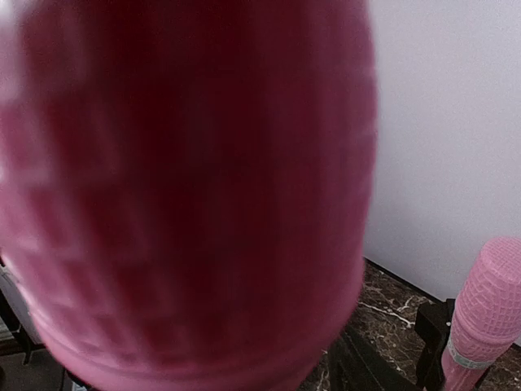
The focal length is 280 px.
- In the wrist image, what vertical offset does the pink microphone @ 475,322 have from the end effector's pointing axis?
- down 0.008m
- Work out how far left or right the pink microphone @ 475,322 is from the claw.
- right 0.106m
